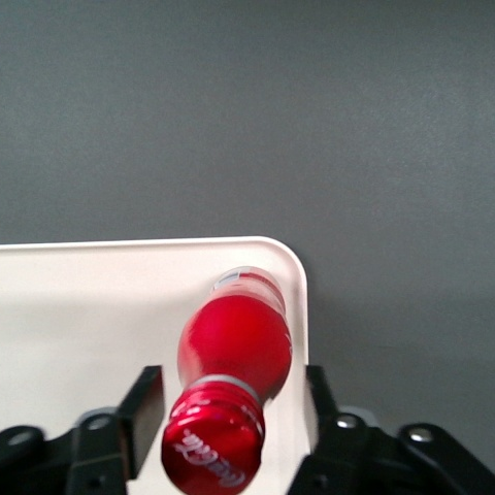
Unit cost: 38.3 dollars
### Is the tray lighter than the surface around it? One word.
Yes

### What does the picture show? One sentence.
A red bottle stands on a white tray between two black gripper fingers, with a plain grey surface beyond.

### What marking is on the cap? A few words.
White cursive lettering

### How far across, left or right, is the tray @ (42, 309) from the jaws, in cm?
14.9 centimetres left

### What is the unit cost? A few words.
38.3 dollars

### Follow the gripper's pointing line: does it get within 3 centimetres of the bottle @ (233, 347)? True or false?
True

